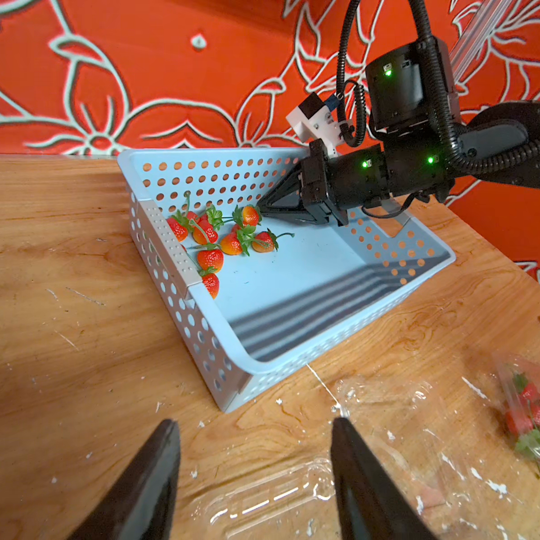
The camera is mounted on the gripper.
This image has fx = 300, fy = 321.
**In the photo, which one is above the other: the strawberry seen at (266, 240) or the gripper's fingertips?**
the strawberry seen at (266, 240)

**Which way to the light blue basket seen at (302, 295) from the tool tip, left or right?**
right

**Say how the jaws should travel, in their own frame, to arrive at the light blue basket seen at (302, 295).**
0.053 metres right, 0.090 metres down, 0.215 metres forward

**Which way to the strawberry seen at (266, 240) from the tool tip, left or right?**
right

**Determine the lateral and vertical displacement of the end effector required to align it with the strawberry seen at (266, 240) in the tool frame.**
0.015 metres right, 0.051 metres down

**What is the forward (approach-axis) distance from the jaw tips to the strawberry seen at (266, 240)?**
0.264 metres

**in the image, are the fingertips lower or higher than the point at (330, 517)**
higher

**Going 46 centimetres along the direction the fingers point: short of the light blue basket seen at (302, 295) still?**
no

